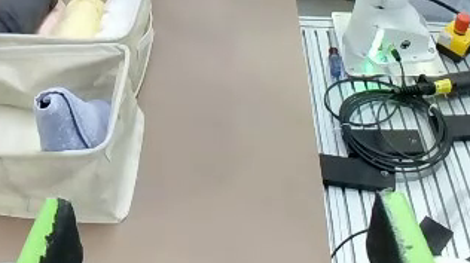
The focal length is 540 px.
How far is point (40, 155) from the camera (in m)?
0.59
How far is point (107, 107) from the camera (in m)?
0.71
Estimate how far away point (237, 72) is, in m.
0.92
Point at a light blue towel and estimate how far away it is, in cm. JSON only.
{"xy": [72, 124], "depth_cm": 59.6}
